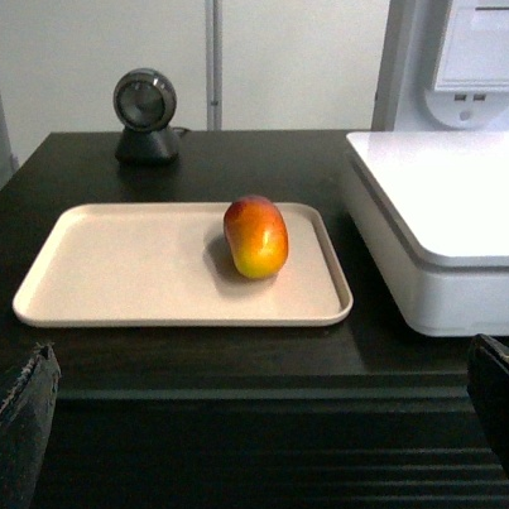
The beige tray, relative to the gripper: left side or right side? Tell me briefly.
The side of the gripper that the beige tray is on is the left.
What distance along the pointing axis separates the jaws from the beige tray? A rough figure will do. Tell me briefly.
The axial distance from the jaws to the beige tray is 13 inches.
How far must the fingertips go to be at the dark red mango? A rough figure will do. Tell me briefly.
The distance from the fingertips to the dark red mango is 15 inches.
